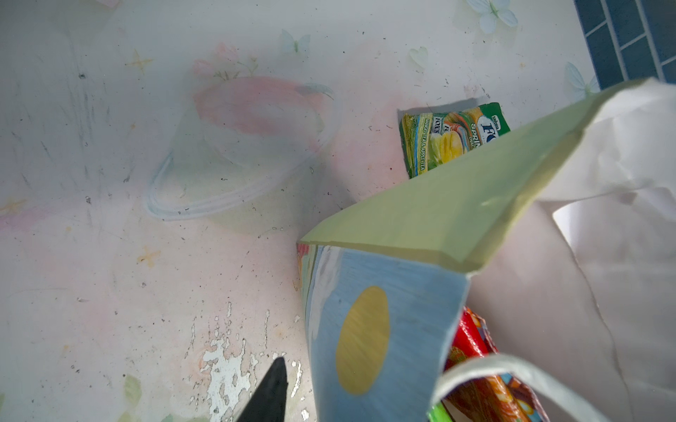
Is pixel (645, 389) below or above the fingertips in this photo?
In the photo, pixel (645, 389) is below the fingertips.

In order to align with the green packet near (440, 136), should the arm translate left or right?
Should be right.

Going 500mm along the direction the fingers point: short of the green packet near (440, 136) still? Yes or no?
no

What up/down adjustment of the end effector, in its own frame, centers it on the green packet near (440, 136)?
Move the gripper 43mm up.

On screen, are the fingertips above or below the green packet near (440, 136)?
In the photo, the fingertips are below the green packet near (440, 136).

